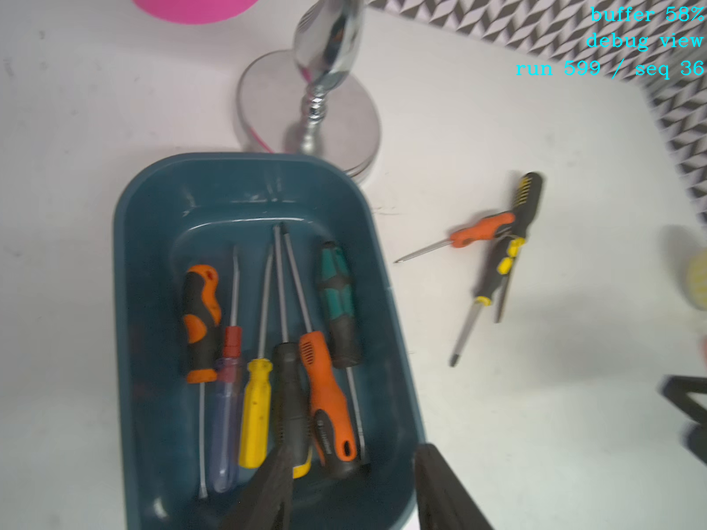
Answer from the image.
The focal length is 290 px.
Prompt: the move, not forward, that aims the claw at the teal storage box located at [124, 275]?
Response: left by 0.117 meters, up by 0.017 meters

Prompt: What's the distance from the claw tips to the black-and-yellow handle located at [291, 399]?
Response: roughly 0.126 meters

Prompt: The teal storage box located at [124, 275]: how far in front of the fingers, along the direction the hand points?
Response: roughly 0.085 meters

